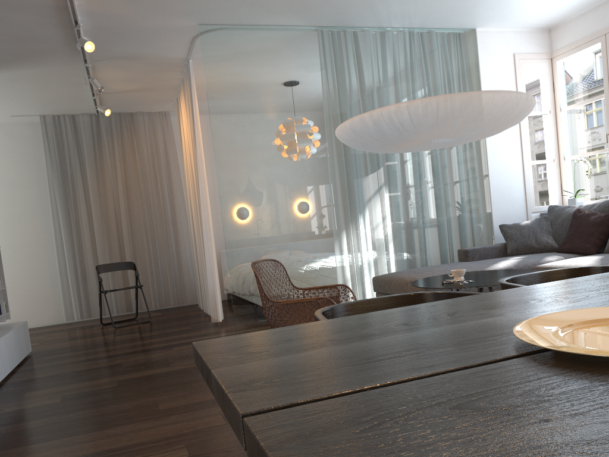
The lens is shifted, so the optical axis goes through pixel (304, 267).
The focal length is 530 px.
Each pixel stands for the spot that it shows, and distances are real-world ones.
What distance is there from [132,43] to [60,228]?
3.15 metres

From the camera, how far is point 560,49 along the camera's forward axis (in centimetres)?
563

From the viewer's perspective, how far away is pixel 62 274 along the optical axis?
23.0ft

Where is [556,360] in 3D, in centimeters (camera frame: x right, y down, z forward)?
(34, 13, 71)

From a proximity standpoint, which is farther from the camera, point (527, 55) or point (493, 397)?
point (527, 55)

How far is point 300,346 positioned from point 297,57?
4415mm

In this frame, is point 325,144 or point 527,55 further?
point 527,55

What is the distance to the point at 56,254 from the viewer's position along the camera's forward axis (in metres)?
6.98

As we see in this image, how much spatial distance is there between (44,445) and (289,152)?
10.6 ft

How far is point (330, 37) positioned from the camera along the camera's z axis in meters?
4.96

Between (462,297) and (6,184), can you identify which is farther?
(6,184)

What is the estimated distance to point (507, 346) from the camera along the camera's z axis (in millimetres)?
814

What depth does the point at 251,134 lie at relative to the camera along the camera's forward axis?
4.76 metres

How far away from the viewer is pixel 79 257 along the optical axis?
7.04 metres

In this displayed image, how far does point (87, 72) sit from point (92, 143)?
181cm

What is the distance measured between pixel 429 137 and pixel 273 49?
1.93m

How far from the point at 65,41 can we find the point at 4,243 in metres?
3.52

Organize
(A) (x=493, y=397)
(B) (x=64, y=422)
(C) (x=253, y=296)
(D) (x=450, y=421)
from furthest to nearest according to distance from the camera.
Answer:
1. (C) (x=253, y=296)
2. (B) (x=64, y=422)
3. (A) (x=493, y=397)
4. (D) (x=450, y=421)

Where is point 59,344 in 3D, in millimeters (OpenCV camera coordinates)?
(-2585, 808, 5542)

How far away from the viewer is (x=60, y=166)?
6945mm

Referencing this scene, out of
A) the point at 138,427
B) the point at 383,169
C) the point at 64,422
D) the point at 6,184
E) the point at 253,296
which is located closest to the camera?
the point at 138,427

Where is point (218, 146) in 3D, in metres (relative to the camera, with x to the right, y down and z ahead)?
(-0.76, -1.08, 4.67)

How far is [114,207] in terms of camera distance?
23.6 ft
